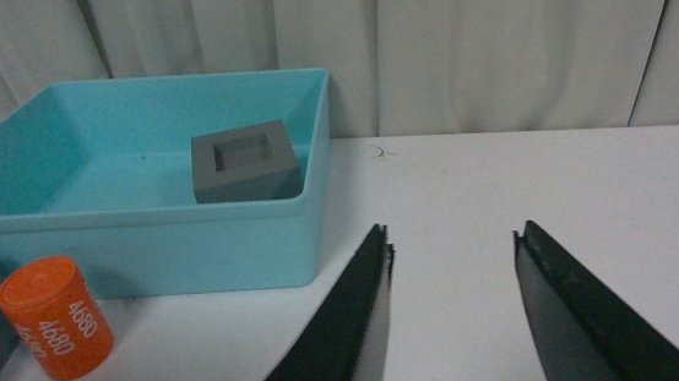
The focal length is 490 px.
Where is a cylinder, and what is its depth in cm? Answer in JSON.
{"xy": [55, 316], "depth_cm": 31.9}
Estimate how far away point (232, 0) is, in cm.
51.0
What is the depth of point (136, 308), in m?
0.402
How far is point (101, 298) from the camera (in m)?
0.408
